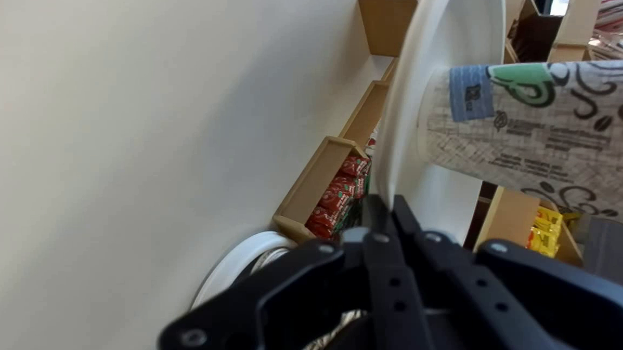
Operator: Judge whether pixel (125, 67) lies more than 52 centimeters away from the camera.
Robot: no
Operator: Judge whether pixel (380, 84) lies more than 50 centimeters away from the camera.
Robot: yes
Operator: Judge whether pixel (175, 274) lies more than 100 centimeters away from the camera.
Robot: no
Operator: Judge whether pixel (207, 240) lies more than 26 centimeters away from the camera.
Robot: yes
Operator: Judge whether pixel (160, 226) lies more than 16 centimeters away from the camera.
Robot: yes
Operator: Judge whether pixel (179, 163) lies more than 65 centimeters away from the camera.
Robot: no
